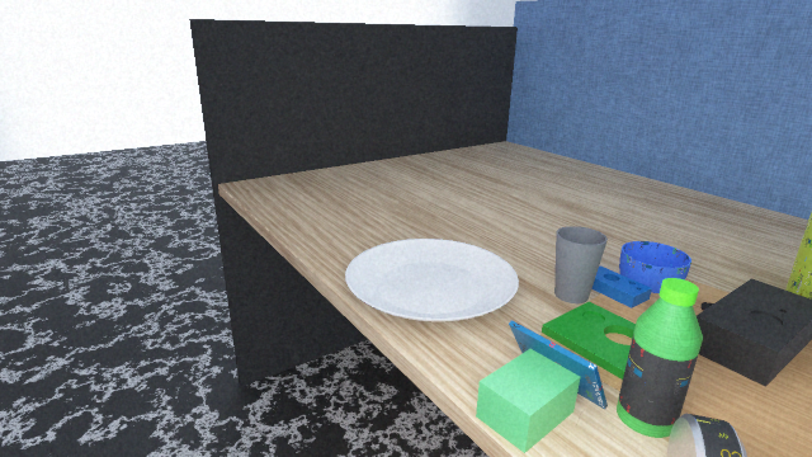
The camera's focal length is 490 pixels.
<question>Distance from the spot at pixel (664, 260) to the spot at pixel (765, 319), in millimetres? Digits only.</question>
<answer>215</answer>
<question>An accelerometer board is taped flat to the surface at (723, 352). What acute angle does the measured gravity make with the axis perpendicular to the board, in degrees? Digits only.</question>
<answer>90</answer>
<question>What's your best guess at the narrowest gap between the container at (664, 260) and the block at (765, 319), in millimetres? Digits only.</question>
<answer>73</answer>
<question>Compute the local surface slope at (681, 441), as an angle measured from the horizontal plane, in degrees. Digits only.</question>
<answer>90</answer>
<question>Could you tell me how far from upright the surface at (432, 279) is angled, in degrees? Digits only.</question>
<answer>90</answer>
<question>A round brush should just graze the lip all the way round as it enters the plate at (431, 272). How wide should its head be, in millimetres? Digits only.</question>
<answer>253</answer>
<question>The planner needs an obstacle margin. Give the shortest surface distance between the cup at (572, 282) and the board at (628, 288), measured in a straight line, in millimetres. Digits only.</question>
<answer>16</answer>
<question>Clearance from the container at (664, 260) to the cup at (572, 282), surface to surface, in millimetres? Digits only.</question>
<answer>73</answer>
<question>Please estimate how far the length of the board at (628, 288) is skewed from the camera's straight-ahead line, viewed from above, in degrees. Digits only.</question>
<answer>35</answer>
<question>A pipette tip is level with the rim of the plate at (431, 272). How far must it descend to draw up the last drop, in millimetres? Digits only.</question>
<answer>22</answer>
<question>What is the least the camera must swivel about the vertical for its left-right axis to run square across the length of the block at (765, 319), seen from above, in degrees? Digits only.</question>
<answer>53</answer>
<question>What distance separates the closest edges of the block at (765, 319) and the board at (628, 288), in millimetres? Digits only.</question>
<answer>91</answer>
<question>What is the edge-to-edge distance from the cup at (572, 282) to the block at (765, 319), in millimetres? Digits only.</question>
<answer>136</answer>
